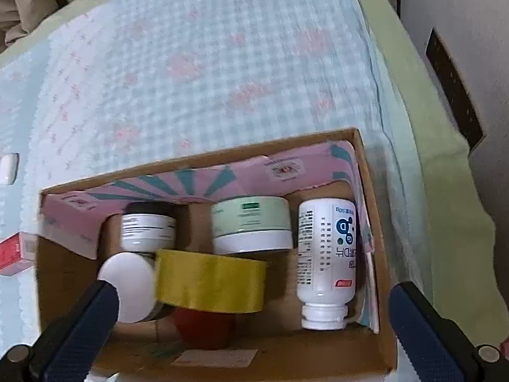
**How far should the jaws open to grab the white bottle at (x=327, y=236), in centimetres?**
4.6 cm, roughly.

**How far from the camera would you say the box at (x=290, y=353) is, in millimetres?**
Roughly 224 mm.

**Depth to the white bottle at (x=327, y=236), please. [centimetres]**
Close to 24.2 cm.

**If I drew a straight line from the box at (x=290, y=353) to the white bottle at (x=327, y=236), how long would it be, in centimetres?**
I'd say 9.6 cm.

